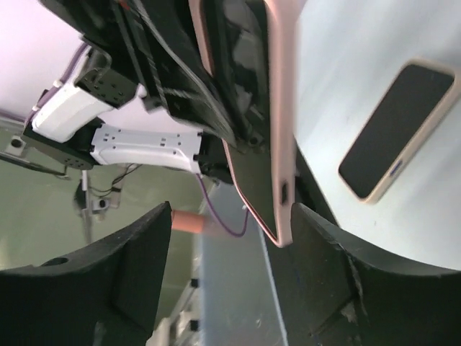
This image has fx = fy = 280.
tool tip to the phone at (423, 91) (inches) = 9.4
